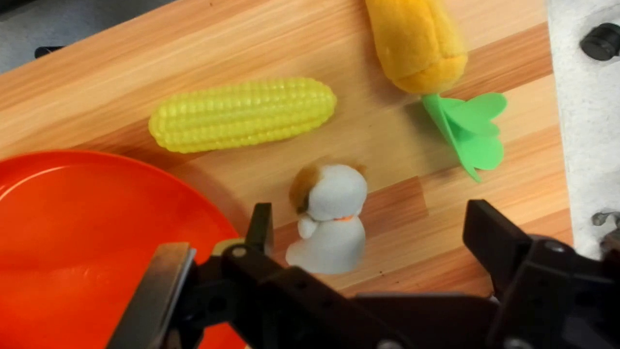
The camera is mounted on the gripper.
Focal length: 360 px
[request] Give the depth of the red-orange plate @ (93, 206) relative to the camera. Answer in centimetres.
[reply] 20.6
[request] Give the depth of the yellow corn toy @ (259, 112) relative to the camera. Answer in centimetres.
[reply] 17.0
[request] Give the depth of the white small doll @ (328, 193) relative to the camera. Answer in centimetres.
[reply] 18.4
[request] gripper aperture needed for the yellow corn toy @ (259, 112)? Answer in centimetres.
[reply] 3.0
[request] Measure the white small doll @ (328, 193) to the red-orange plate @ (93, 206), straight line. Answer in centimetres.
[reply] 13.7
